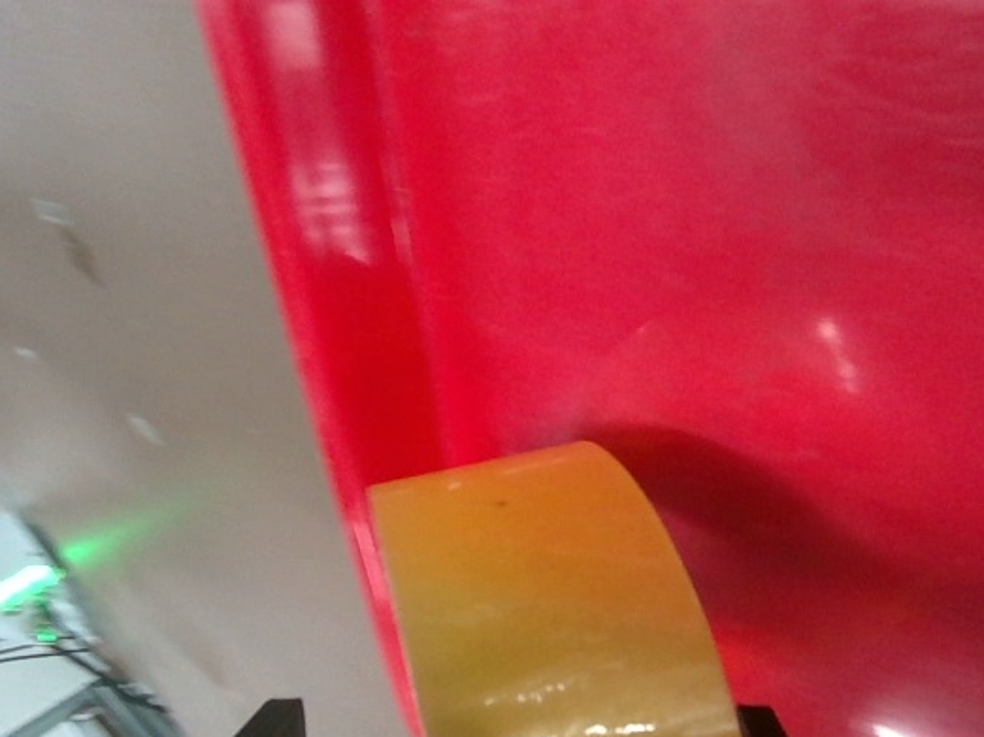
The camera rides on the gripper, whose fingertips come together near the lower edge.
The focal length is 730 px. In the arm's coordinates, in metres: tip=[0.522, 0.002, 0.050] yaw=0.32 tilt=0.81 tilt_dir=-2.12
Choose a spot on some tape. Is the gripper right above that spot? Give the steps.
Tape: at (577, 707)
Going straight down, the gripper lands at: (651, 592)
Offset right in the image: about 0.026 m (as if seen from straight overhead; perspective puts the point's pixel left of the landing spot)
Offset up in the image: about 0.045 m (as if seen from straight overhead; perspective puts the point's pixel below the landing spot)
Image right, in the arm's axes = (cos(yaw), sin(yaw)) = (cos(0.32), sin(0.32)) = (0.949, 0.315)
Image up, in the arm's axes = (-sin(yaw), cos(yaw)) = (-0.315, 0.949)
Move = offset right * image right + offset up * image up = 0.026 * (0.949, 0.315) + 0.045 * (-0.315, 0.949) = (0.010, 0.051) m
Target = tip + move = (0.522, 0.002) + (0.010, 0.051) = (0.532, 0.053) m
Length of the move = sqrt(0.010^2 + 0.051^2) = 0.052 m
Lined up (within 0.02 m)? 0.052 >= 0.02, so no
